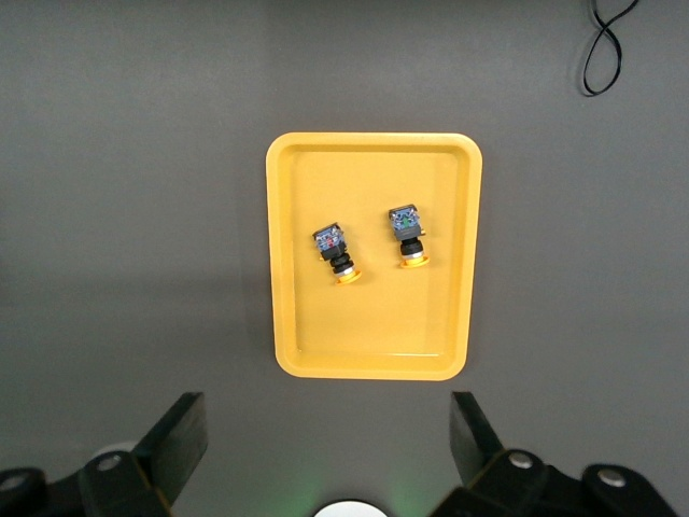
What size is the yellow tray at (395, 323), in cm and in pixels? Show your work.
True span ≈ 33.3 cm
Edges: (372, 378), (374, 133)
Span in pixels = √((374 - 372)² + (378 - 133)²) = 245 px
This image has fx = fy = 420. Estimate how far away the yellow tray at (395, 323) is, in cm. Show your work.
Distance from the camera = focal length × true span / span in pixels = 420 × 33.3 / 245 = 57.1 cm
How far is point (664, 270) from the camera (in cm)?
55.4
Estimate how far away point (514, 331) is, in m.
0.588
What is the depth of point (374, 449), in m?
0.653
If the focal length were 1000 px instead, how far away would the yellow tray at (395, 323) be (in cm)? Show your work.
Distance from the camera = focal length × true span / span in pixels = 1000 × 33.3 / 245 = 135.9 cm
